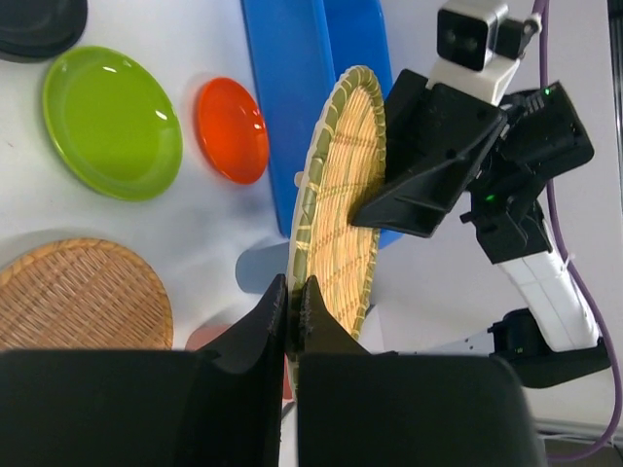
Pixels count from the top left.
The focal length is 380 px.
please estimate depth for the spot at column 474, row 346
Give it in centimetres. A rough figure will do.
58 cm.

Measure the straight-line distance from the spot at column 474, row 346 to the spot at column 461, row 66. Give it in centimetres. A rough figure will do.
45 cm.

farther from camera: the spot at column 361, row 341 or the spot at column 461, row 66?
The spot at column 361, row 341.

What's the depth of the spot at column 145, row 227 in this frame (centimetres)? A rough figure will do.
41 cm.

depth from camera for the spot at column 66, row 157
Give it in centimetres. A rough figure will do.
32 cm.

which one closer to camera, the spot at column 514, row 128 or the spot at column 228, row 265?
The spot at column 514, row 128.

